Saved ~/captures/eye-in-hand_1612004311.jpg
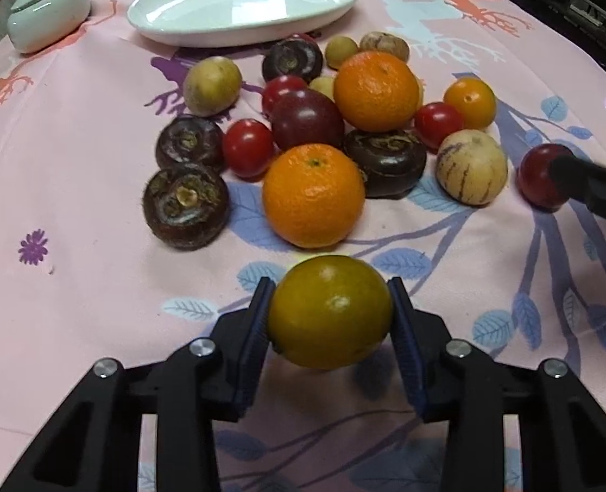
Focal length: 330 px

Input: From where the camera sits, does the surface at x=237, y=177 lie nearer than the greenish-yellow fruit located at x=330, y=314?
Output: no
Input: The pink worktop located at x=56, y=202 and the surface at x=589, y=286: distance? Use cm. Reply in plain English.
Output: My estimate is 32.4 cm.
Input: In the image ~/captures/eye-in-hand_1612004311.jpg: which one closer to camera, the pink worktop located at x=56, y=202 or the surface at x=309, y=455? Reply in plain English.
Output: the surface at x=309, y=455
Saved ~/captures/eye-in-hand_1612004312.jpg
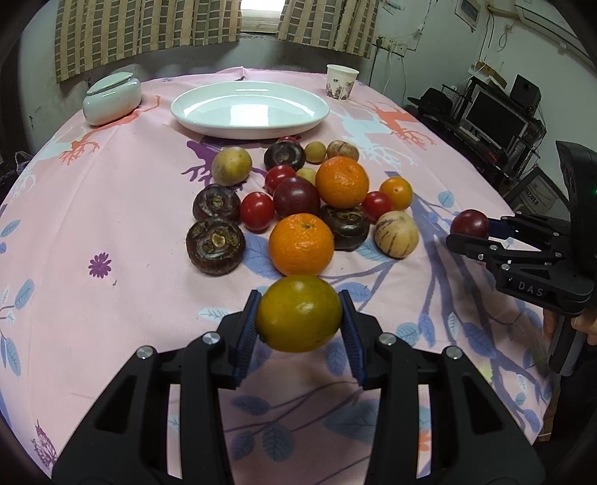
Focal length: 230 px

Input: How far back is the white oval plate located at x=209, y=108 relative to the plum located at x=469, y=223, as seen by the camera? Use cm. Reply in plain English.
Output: Roughly 17.3 cm farther from the camera.
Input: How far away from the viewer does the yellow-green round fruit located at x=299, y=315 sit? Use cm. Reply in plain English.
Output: It's about 9.1 cm away.
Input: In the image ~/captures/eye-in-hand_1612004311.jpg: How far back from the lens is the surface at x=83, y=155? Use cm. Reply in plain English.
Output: Approximately 18.9 cm.
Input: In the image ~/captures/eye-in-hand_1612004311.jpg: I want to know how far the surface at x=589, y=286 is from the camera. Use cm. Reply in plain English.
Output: I'd estimate 13.8 cm.
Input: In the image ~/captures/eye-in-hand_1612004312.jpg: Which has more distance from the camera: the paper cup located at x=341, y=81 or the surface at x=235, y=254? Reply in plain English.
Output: That's the paper cup located at x=341, y=81.
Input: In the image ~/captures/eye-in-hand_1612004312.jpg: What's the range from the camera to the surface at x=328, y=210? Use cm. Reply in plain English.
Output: Approximately 18.8 cm.
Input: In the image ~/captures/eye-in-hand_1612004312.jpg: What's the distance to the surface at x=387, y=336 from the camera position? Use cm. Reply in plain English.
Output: Close to 7.4 cm.
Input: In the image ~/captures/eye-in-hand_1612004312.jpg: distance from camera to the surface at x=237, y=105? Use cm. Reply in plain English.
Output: About 35.0 cm from the camera.
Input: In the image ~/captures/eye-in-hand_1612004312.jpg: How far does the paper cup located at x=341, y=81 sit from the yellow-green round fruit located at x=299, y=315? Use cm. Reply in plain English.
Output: 48.8 cm or so.
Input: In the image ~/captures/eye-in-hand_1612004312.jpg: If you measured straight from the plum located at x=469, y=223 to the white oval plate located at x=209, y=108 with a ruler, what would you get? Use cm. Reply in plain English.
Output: About 40.5 cm apart.
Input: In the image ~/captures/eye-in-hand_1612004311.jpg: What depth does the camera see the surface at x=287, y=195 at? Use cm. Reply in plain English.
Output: The surface at x=287, y=195 sits about 13.3 cm away.
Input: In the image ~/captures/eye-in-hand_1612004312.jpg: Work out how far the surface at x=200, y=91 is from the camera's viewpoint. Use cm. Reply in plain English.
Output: Maybe 33.5 cm.
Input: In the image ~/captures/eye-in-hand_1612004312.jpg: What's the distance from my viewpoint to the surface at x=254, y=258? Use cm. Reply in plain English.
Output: I'd say 17.2 cm.
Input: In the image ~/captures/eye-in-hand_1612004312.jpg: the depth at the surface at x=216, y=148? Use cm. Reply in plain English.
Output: About 25.8 cm from the camera.
